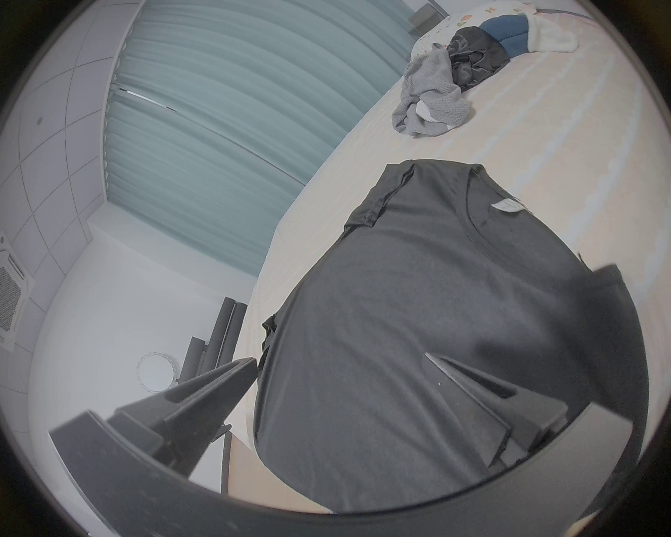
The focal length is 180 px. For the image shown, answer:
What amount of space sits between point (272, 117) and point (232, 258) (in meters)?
1.785

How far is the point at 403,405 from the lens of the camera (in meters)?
0.136

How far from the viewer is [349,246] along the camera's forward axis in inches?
13.22

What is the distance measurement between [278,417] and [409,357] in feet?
0.945

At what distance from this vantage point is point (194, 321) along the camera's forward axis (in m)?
1.861

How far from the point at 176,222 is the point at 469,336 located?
2600mm

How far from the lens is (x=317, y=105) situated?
1.052 meters

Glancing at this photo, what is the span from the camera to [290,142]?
125.9 centimetres

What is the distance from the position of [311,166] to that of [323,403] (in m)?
1.618

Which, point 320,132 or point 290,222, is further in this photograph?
point 320,132

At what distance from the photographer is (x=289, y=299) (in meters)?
0.464

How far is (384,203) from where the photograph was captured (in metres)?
0.295

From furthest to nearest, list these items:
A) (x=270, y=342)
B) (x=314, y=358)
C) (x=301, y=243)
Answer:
(x=301, y=243), (x=270, y=342), (x=314, y=358)

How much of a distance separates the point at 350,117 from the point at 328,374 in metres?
1.574

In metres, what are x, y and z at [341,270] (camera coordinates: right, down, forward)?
(0.013, 0.003, 0.322)

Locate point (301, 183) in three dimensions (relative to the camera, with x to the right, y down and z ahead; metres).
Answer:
(-0.306, -0.772, 1.543)

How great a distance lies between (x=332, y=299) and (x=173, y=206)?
2.279 metres

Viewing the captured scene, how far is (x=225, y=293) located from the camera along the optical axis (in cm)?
220.5

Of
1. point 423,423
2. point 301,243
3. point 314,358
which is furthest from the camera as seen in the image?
point 301,243

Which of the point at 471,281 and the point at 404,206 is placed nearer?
the point at 471,281

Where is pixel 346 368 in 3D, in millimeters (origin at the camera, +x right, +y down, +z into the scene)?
(15, 129, 217)

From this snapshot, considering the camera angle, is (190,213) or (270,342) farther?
(190,213)

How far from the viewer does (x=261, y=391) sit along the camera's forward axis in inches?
14.38
